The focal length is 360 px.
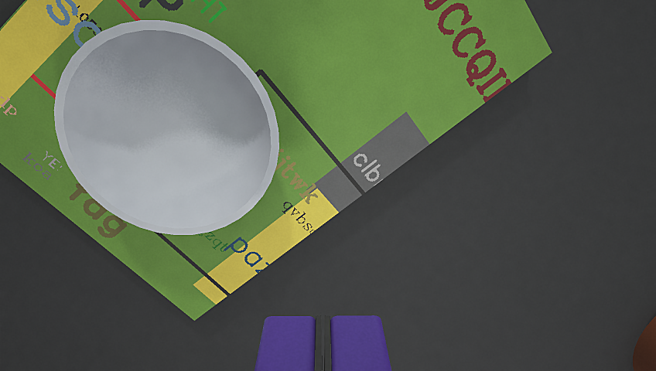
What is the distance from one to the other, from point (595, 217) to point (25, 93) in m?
0.27

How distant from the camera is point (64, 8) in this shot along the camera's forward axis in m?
0.13

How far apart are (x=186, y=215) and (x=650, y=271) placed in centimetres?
24.8

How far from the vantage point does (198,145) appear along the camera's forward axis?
14.7 cm

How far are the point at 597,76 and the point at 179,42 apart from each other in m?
0.18

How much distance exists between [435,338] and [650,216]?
131 millimetres

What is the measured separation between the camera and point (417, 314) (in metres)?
0.20

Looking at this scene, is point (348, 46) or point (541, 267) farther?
point (541, 267)

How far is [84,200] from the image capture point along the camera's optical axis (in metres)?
0.16

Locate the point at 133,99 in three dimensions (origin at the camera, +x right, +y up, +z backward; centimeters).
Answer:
(-7.6, 3.4, -13.9)

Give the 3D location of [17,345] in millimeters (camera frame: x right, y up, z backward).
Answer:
(-171, -88, -196)

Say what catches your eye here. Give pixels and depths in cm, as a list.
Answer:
- book (321,91): 14.6 cm
- bowl (166,127): 14.4 cm

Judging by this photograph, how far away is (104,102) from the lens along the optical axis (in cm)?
13.3

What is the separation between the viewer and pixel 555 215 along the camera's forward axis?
0.605ft

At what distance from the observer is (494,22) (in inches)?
5.51

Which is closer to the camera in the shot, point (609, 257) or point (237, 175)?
point (237, 175)

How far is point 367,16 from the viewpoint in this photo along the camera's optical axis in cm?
13.7

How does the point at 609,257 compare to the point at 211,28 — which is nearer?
the point at 211,28
